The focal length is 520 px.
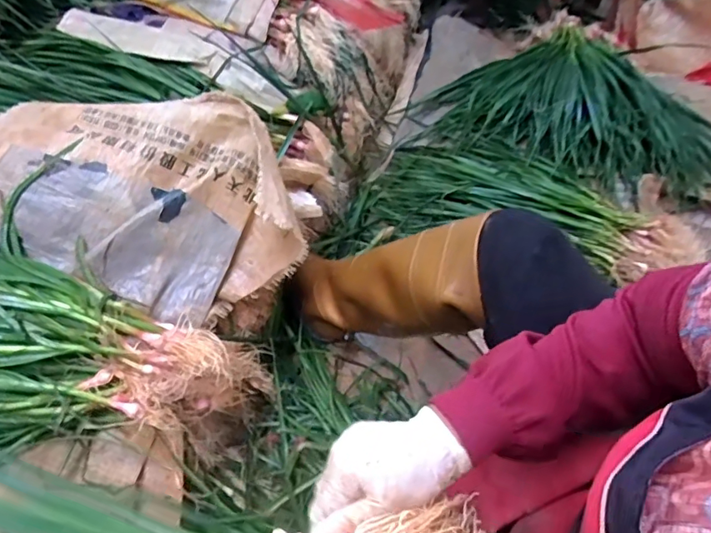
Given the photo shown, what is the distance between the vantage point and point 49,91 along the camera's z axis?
77.2 centimetres

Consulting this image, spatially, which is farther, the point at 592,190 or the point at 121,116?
the point at 592,190

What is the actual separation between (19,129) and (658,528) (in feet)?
2.415

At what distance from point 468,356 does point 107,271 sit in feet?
1.980

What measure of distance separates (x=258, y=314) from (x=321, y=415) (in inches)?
6.92

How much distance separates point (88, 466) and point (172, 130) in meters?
0.403

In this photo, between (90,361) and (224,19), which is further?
(224,19)

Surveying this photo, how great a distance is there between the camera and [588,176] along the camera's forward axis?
1.196 meters

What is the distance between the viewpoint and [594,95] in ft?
4.240

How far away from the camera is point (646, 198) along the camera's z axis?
1.207m

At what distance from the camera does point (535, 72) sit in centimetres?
135.1

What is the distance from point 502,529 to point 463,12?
1.546 metres

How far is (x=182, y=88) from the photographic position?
0.883 metres

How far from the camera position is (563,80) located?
1.313m

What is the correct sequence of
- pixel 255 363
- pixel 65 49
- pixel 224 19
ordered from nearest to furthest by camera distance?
1. pixel 255 363
2. pixel 65 49
3. pixel 224 19

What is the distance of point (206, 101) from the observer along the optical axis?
2.333 ft

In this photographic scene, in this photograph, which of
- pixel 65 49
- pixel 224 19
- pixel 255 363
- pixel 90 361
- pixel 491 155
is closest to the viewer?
pixel 90 361

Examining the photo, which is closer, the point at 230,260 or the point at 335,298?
the point at 230,260

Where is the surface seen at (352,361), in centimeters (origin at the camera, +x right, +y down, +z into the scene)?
(-0.5, 16.0, 88.1)

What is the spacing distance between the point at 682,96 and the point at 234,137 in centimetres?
142.0

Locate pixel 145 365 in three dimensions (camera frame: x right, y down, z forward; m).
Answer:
(-0.232, 0.109, 0.568)

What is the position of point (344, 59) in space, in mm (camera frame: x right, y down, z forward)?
(-21, -383, 971)

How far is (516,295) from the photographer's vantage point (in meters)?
0.524
